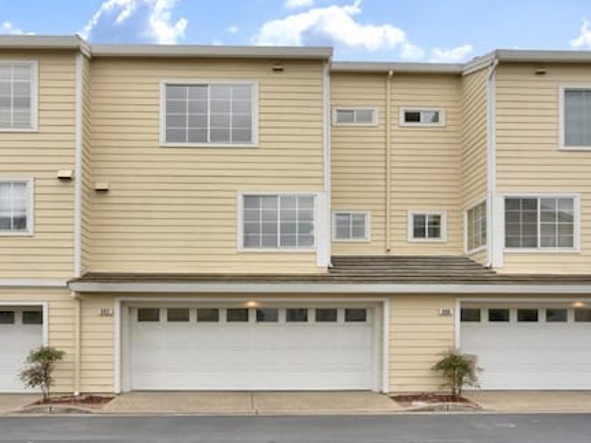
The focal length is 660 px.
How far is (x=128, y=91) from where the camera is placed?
46.6ft

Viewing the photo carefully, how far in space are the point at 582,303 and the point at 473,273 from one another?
7.87ft

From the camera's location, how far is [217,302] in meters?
13.9

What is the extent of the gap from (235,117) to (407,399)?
271 inches

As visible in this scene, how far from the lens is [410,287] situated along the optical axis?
13.7 meters

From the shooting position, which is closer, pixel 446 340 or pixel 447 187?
pixel 446 340

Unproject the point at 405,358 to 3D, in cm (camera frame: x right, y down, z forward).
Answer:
(224, 281, 1386)

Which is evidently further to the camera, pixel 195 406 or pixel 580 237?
pixel 580 237

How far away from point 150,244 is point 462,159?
781 centimetres

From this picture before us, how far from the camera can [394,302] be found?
13.9 meters

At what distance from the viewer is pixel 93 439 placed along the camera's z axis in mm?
9634

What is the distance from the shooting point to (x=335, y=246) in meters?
16.2

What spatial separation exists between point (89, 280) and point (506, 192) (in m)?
9.07

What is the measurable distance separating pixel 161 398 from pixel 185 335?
4.87 ft

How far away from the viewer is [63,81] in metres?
13.5

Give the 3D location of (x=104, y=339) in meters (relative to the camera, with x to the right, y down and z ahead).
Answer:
(-3.90, 2.41, 13.38)

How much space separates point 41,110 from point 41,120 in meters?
0.20

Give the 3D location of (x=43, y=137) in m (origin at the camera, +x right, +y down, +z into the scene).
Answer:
(-5.27, -1.75, 13.45)

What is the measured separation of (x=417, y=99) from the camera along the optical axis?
1644 centimetres

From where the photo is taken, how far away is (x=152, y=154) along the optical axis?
1422 centimetres
